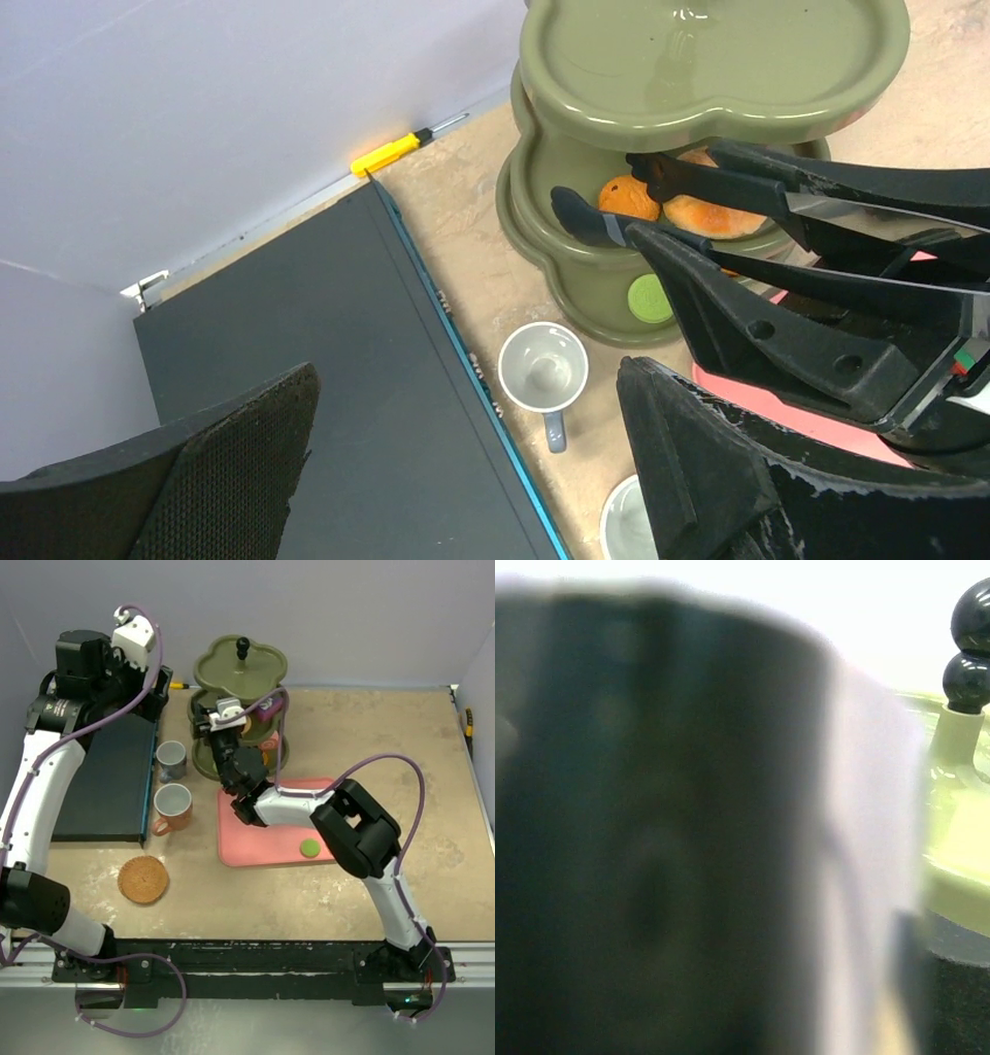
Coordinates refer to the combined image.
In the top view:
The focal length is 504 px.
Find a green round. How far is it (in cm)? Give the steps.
Position in the image: (649, 298)
Edges: (637, 278), (657, 323)
Size in pixels = √((657 - 637)² + (323 - 278)²) = 49 px
Physical size ≈ 4.4 cm
Depth = focal length · physical size / size in pixels = 504 · 4.4 / 49 = 45.3 cm
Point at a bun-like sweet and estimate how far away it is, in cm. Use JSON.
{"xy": [706, 217], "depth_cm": 26.6}
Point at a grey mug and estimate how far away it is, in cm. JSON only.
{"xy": [543, 371], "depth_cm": 38.8}
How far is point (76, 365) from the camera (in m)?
0.489
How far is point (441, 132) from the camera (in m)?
0.567
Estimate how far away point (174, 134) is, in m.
0.448
